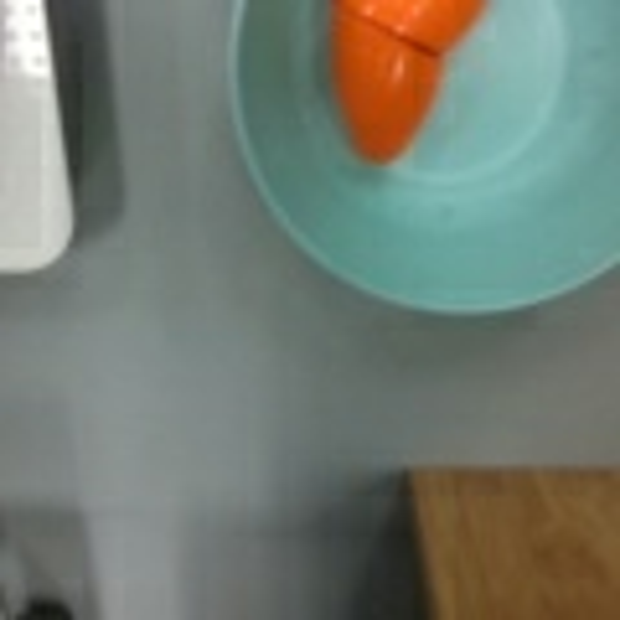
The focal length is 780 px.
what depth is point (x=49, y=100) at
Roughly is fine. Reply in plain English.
The camera is 8 inches from point (x=49, y=100).

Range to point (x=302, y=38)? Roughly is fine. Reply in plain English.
9 inches, roughly.

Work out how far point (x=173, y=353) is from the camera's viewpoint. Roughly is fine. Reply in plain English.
Roughly 11 inches.

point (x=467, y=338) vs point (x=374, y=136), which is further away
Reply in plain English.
I think point (x=467, y=338).

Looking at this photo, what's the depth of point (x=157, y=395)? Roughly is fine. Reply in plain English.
Around 12 inches.

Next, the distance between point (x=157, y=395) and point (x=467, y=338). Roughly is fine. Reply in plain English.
That's roughly 5 inches.

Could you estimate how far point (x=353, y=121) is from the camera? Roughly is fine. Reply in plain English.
Roughly 9 inches.

